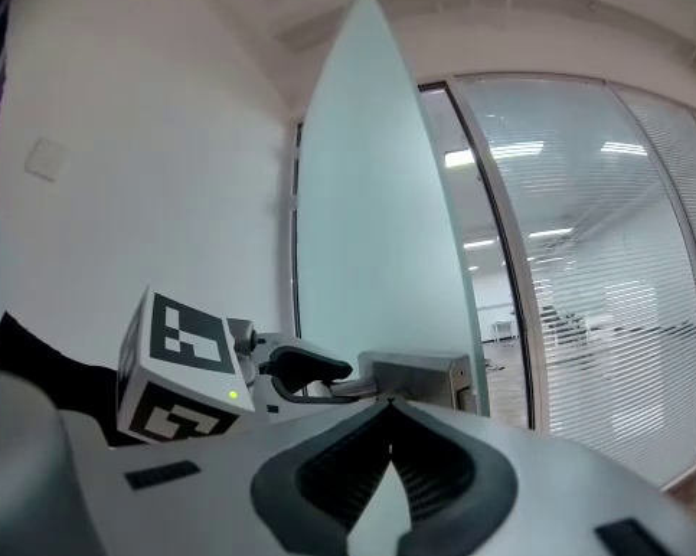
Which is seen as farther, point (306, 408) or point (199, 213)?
point (199, 213)

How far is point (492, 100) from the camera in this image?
0.79 metres

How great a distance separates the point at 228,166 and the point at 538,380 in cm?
138.7

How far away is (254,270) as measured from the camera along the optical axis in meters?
0.86

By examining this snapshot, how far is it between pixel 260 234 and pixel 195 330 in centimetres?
87.7

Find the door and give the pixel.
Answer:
(366, 211)

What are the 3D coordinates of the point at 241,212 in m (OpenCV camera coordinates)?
(-0.428, -0.259, 0.844)

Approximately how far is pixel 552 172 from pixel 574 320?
0.62m

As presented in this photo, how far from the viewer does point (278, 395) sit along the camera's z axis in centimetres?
16.4

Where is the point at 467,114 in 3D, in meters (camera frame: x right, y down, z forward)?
(0.532, -0.806, 0.813)

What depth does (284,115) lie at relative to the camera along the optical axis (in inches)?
47.36

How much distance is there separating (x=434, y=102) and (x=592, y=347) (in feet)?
4.73

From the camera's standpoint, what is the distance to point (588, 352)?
46.3 centimetres

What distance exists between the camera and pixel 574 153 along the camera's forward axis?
58.1 centimetres

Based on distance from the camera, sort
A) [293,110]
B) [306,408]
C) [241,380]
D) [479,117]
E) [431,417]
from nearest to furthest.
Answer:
[431,417] < [241,380] < [306,408] < [479,117] < [293,110]

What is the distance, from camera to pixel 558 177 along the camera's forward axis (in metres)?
0.60

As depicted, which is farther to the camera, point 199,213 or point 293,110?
point 293,110

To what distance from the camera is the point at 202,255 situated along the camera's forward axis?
2.166ft
